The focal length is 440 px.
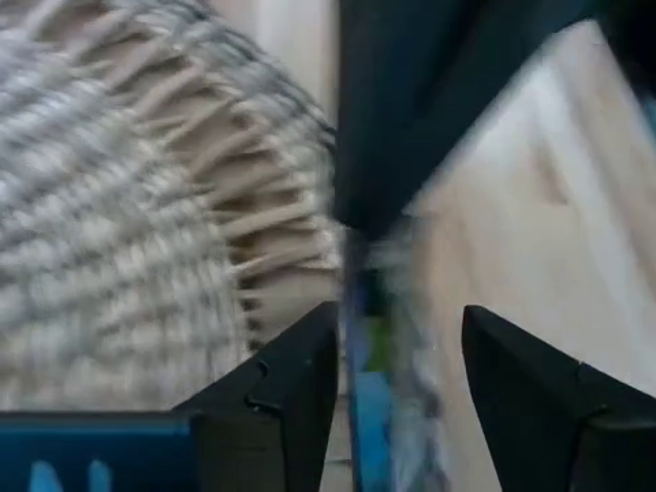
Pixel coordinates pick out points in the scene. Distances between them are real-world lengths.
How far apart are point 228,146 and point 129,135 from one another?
0.113 feet

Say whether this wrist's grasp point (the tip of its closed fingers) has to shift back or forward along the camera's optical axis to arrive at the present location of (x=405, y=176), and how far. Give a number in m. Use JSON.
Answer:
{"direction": "back", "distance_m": 0.026}

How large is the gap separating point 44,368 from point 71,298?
20 millimetres

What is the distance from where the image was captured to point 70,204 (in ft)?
0.464

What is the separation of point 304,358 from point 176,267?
84mm

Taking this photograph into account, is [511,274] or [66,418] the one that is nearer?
[66,418]

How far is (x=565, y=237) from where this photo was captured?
0.251 metres

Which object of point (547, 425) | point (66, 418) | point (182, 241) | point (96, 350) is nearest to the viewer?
point (66, 418)

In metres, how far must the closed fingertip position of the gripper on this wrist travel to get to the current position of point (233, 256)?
0.072

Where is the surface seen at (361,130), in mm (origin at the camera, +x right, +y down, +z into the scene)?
(6, -21, 80)

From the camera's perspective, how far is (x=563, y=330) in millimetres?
211

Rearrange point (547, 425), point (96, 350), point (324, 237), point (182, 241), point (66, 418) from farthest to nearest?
point (324, 237), point (182, 241), point (96, 350), point (547, 425), point (66, 418)

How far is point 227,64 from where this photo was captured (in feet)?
0.642

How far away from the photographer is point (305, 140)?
0.192 meters

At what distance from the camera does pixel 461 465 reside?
0.504ft

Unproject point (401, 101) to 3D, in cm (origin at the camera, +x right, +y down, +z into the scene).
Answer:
(1.3, -2.5, 7.6)

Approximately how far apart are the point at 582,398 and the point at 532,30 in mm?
62

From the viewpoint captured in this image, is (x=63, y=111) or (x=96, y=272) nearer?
(x=96, y=272)

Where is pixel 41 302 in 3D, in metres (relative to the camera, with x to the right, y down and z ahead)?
(-0.076, 0.015, 0.125)

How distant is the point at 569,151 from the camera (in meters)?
0.301

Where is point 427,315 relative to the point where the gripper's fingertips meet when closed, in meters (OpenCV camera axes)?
(0.020, 0.008, 0.072)

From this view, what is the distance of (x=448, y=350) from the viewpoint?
0.577 ft

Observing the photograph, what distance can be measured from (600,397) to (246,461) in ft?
0.164

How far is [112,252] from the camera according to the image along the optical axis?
13.9 cm

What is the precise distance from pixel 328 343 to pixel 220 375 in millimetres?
61

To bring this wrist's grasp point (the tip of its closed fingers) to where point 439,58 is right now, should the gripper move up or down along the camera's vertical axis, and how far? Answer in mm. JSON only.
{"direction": "up", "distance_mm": 53}
